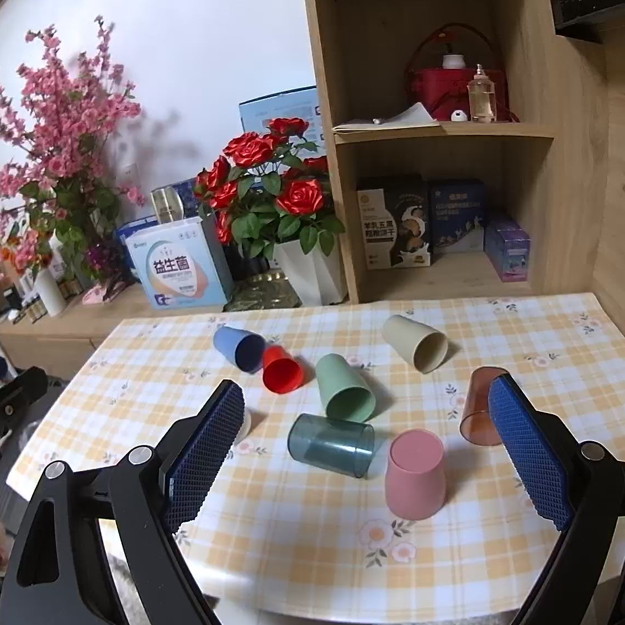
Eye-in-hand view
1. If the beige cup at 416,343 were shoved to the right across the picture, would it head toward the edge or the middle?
the edge
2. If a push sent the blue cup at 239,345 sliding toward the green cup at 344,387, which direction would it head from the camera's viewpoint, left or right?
right
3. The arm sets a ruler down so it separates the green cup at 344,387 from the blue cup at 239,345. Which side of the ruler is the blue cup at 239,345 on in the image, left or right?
left
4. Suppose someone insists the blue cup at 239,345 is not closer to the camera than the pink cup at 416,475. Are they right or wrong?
right
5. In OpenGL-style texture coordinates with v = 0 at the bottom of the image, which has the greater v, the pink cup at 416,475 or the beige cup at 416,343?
the beige cup
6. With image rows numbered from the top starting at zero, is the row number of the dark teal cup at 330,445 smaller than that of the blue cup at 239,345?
no
